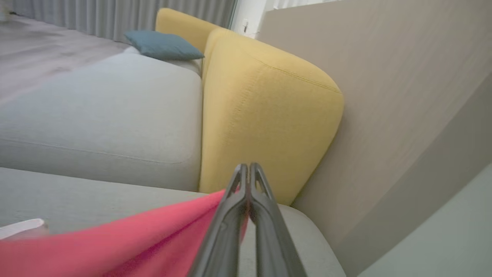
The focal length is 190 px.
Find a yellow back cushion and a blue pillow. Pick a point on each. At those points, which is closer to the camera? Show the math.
Yellow back cushion: at (274, 98), depth ≈ 40.8 cm
Blue pillow: at (163, 46), depth ≈ 134.7 cm
Compare the depths: 40.8 < 134.7
Closer to the camera: yellow back cushion
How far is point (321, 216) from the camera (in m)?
0.53
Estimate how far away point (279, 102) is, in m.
0.41
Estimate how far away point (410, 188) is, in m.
0.38
